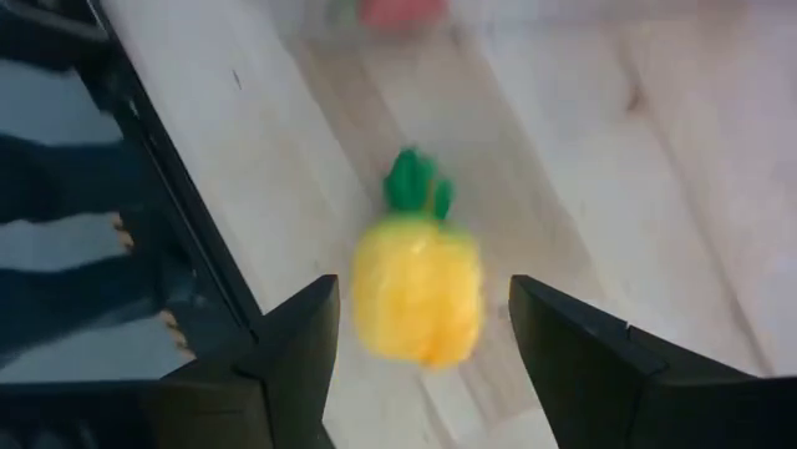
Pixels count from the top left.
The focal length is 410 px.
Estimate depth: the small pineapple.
It's 136mm away.
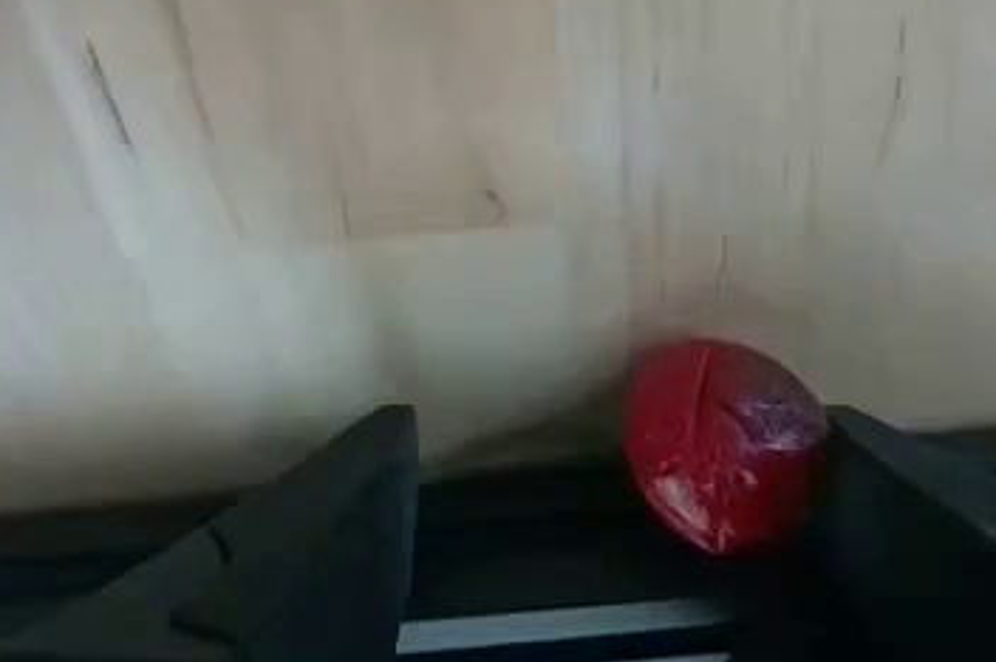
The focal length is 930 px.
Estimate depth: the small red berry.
It's 97mm away.
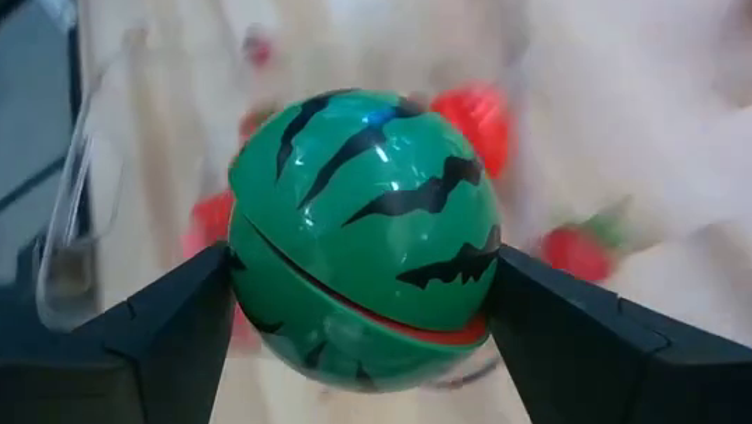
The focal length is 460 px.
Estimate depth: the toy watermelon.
It's 79mm away.
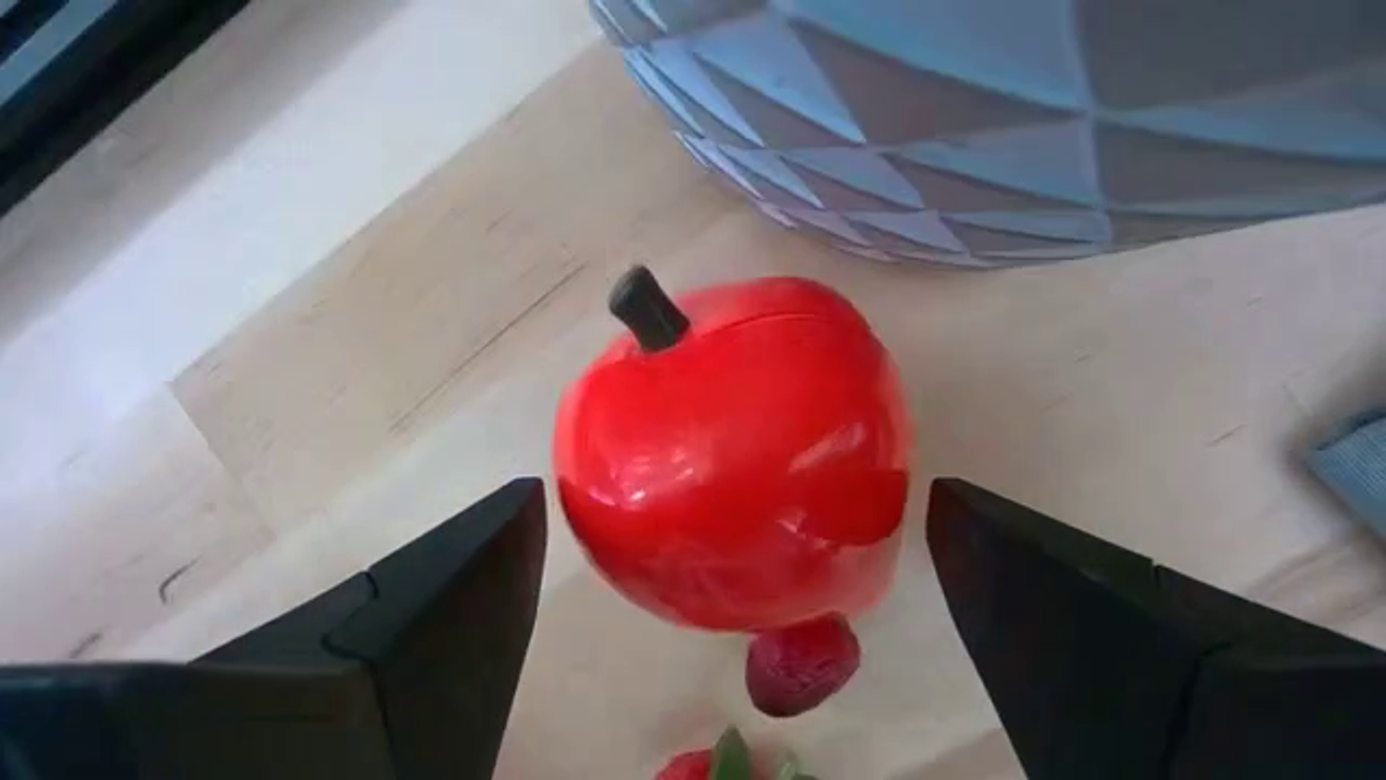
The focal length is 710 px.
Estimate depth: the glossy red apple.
It's 86mm away.
